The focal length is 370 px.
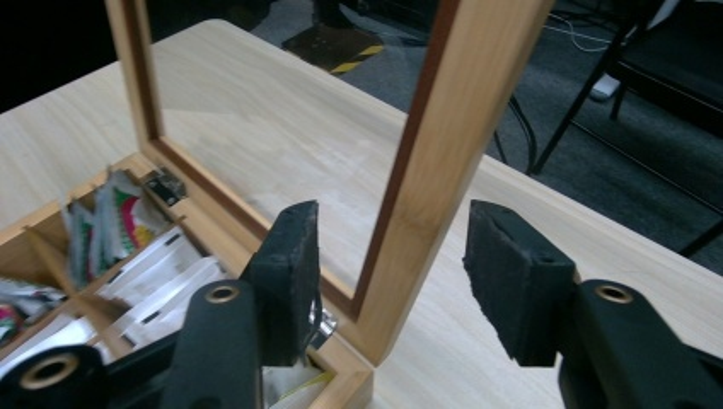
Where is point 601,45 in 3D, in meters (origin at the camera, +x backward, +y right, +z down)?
(-1.576, 1.030, -0.682)

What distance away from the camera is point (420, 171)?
0.389 ft

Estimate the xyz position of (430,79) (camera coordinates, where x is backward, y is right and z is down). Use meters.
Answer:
(-0.104, 0.019, -0.035)

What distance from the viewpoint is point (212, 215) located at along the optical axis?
232 mm

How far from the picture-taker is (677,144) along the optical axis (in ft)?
4.033

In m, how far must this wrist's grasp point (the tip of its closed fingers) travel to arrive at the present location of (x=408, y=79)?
0.049

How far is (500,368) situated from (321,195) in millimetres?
176

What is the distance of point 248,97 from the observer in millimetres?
182

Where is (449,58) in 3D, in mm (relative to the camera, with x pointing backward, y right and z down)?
(-97, 23, -38)

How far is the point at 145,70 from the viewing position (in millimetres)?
225

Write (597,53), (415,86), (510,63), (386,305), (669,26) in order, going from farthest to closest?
1. (597,53)
2. (669,26)
3. (386,305)
4. (415,86)
5. (510,63)

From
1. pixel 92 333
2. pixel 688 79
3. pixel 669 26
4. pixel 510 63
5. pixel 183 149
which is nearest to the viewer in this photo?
pixel 510 63

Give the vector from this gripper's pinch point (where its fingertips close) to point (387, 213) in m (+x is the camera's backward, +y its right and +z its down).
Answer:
(-0.023, 0.001, -0.003)

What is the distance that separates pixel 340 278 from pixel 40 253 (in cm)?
18.5

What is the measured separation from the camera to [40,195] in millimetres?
342

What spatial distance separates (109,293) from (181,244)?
0.151 ft

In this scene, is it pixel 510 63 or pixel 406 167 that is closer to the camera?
pixel 510 63

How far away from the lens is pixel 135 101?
24.1 cm

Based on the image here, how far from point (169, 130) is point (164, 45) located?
0.182ft

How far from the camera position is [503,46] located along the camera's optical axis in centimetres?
8.8

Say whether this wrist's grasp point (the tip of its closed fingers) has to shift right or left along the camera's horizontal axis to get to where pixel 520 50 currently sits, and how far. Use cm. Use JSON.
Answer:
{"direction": "right", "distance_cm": 2.9}

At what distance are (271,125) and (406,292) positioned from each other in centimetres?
10.0

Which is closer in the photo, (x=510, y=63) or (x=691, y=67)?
(x=510, y=63)

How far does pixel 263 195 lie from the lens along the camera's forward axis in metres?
0.205

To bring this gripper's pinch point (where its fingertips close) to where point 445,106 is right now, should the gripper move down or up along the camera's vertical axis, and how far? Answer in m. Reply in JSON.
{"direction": "up", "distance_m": 0.034}

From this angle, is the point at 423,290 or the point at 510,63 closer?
the point at 510,63

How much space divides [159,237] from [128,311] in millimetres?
45
